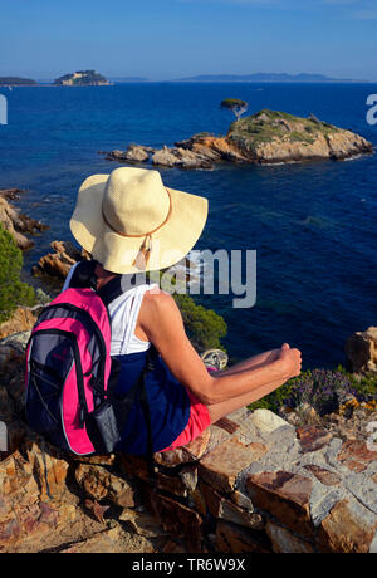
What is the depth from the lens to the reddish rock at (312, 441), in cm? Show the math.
Opposite edges: (296, 436), (332, 436)
Physical size across the line of sight ≈ 24.5 cm
Size in pixels = 332 − 296 = 36 px
Focal length ≈ 460 px
Distance = focal length × physical size / size in pixels = 460 × 24.5 / 36 = 313.1 cm
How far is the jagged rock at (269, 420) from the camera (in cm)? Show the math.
Opposite edges: (249, 416), (289, 425)
Physical size across the line of sight ≈ 30.0 cm
Size in pixels = √((289 − 249)² + (425 − 416)²) = 41 px
Distance = focal length × physical size / size in pixels = 460 × 30.0 / 41 = 336.6 cm
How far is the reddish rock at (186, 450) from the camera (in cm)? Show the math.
Opposite edges: (154, 462), (210, 434)
Physical size across the line of sight ≈ 39.9 cm
Size in pixels = √((210 − 154)² + (462 − 434)²) = 63 px
Distance = focal length × physical size / size in pixels = 460 × 39.9 / 63 = 291.3 cm
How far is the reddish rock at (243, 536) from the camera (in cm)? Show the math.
Opposite edges: (214, 534), (271, 547)
Physical size across the line of sight ≈ 34.6 cm
Size in pixels = √((271 − 214)² + (547 − 534)²) = 58 px
Distance = focal length × physical size / size in pixels = 460 × 34.6 / 58 = 274.4 cm
